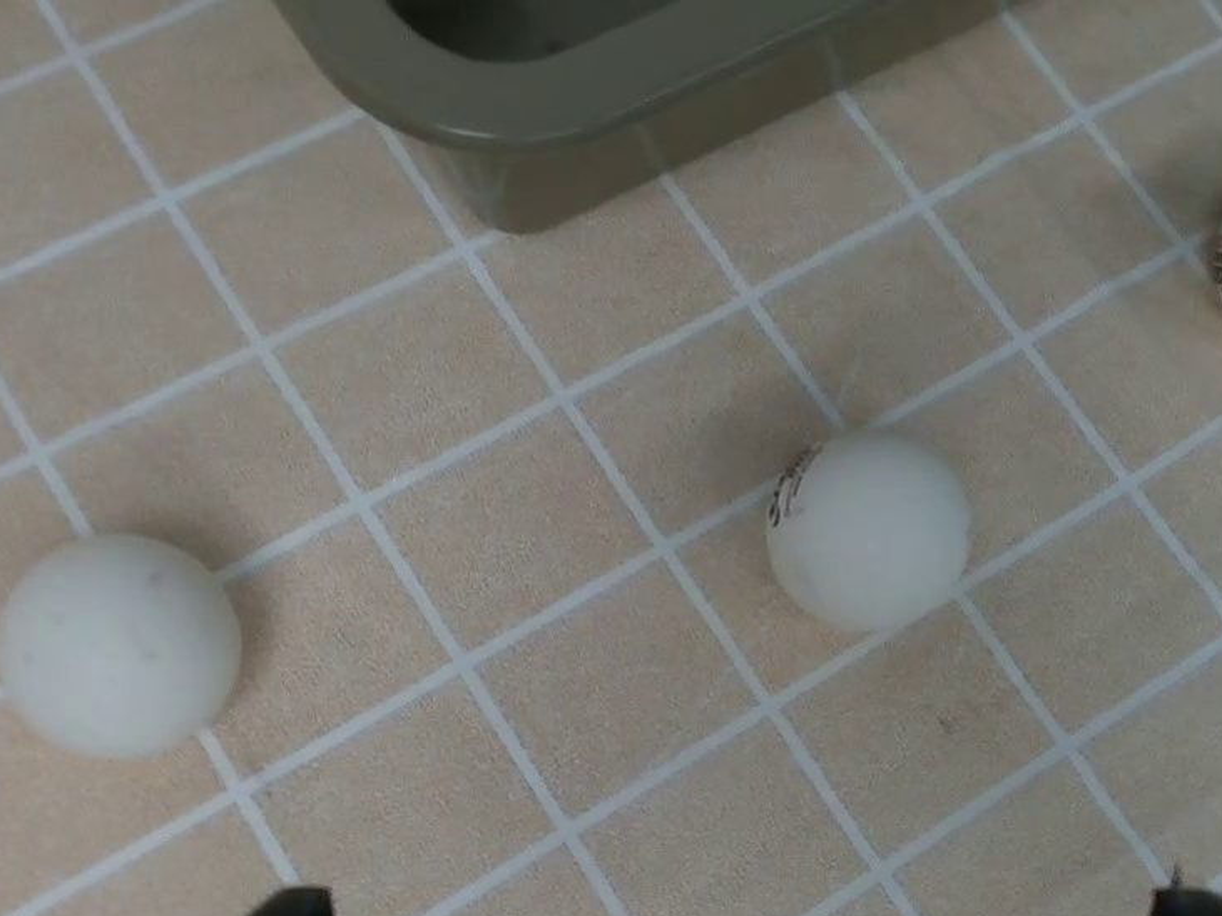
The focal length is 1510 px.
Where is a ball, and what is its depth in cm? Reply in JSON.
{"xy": [116, 646], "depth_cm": 25.2}
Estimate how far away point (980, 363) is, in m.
0.332
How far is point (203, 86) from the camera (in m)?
0.326
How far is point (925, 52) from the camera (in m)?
0.354
